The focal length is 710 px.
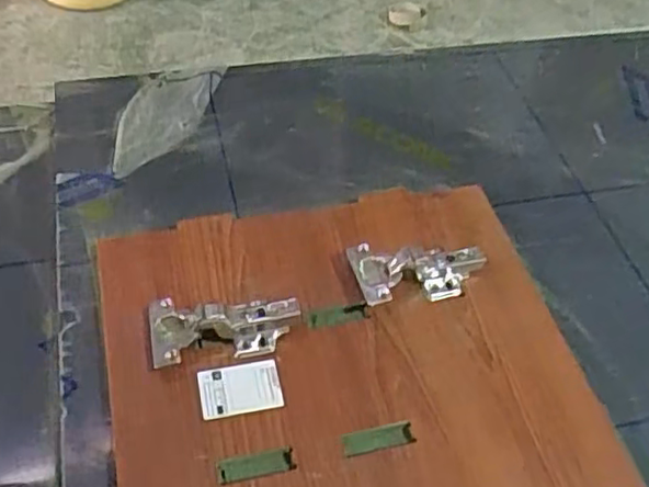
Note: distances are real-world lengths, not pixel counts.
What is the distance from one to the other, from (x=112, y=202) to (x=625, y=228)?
0.478 metres

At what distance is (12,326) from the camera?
0.603 meters

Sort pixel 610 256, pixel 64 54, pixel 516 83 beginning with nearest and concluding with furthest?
pixel 610 256, pixel 516 83, pixel 64 54

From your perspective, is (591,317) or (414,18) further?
(414,18)

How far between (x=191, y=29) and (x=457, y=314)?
61.1 cm

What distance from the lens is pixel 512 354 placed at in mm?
573

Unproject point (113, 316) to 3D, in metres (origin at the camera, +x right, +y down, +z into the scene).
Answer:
(-0.171, 0.059, 0.576)

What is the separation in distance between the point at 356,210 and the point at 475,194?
11.5 centimetres

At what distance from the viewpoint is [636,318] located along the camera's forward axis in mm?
611

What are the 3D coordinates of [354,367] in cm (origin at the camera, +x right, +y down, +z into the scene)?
(2.3, 9.6, 54.9)

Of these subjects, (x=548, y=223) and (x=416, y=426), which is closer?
(x=416, y=426)

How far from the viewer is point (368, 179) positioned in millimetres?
703

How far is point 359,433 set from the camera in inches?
20.38

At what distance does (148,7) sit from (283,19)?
188 mm

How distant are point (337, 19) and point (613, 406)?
666 millimetres

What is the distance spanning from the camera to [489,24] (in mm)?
1032

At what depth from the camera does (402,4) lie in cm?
102.1

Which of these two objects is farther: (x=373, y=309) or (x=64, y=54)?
(x=64, y=54)

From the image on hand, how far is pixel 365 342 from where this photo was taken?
563 millimetres

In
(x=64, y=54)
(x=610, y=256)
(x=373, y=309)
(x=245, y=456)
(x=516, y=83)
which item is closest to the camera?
(x=245, y=456)

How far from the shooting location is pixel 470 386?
0.549 m

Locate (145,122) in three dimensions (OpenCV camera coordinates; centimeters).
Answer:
(-18.3, -12.3, 72.5)

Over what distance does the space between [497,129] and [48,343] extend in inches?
18.94
